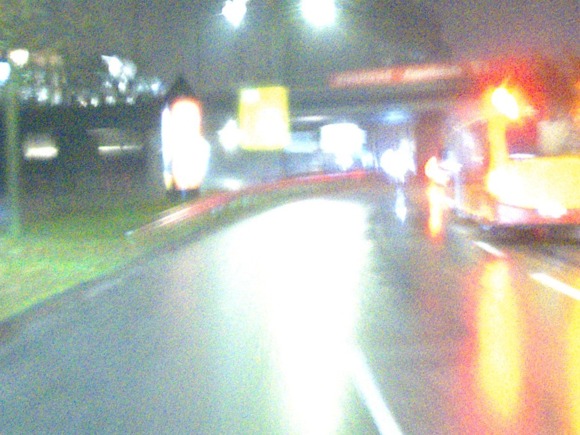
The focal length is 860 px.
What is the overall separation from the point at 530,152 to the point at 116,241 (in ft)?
29.2

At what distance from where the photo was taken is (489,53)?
187 feet

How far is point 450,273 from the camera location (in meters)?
12.8

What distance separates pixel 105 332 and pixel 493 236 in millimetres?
12488

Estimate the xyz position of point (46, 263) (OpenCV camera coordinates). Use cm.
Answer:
(-350, 62, 1226)

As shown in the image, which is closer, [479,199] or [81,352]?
[81,352]

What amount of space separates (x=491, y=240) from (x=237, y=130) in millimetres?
29809

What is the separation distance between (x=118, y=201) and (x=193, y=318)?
23.6 metres

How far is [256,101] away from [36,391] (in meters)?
40.6

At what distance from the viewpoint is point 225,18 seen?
148 ft

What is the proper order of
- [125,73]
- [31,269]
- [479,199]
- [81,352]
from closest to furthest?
[81,352]
[31,269]
[125,73]
[479,199]

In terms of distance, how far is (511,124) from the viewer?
18.3 meters

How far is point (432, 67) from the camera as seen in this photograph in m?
59.3

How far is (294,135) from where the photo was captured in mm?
45835

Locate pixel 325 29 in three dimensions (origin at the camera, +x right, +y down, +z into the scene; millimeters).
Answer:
(1860, -9486, 45148)

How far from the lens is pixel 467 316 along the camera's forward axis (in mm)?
9177

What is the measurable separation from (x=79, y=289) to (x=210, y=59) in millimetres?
36025

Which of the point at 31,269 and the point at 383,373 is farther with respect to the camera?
the point at 31,269

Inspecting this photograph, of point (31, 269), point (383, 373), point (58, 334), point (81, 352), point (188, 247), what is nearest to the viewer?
point (383, 373)

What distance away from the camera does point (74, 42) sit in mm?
15491

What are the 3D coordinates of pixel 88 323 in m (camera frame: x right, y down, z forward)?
(-1.97, 0.99, 8.39)

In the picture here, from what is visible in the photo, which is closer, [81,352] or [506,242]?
[81,352]

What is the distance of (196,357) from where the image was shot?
703cm
